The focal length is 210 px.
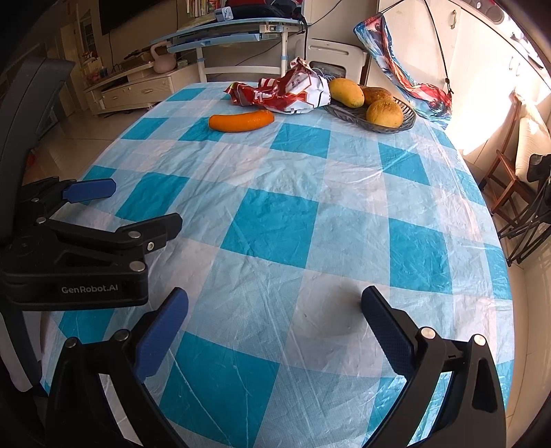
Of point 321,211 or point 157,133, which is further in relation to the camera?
point 157,133

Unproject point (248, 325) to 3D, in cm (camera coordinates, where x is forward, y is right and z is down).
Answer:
(10.4, -1.5, 5.0)

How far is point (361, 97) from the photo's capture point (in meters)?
0.231

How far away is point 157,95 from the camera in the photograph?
3.612 ft

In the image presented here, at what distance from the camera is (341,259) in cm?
12.6

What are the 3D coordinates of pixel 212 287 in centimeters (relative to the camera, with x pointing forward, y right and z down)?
(11.6, -3.7, 3.2)

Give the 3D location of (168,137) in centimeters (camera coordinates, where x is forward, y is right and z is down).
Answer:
(21.0, -12.8, -11.2)

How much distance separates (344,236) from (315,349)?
0.245 feet

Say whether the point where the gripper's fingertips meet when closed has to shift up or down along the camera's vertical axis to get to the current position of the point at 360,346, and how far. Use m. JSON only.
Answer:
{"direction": "down", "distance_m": 0.025}

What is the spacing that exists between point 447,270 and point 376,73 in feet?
3.554

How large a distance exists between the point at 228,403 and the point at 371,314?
87 millimetres

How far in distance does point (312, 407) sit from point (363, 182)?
0.548ft

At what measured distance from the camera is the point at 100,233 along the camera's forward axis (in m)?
0.075

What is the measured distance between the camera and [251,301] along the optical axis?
0.367 feet

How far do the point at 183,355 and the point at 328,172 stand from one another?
0.170 metres

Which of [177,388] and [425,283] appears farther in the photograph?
[425,283]

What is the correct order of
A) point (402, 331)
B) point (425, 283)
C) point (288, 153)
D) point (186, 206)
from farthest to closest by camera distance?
1. point (288, 153)
2. point (186, 206)
3. point (425, 283)
4. point (402, 331)

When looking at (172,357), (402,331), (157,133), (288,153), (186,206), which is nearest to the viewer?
(402,331)

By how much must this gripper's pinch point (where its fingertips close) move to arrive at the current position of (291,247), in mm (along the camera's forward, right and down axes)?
(2, 8, -26)

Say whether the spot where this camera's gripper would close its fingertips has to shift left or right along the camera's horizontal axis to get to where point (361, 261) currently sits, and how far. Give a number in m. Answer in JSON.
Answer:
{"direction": "right", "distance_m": 0.052}

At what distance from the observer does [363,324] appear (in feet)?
0.336

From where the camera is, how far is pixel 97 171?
0.182 metres

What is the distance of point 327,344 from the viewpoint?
3.83 inches

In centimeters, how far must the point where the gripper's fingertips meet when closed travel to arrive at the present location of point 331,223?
5.7

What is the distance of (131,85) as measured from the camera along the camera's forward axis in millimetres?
1057

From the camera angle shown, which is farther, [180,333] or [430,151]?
[430,151]

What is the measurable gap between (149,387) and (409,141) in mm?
342
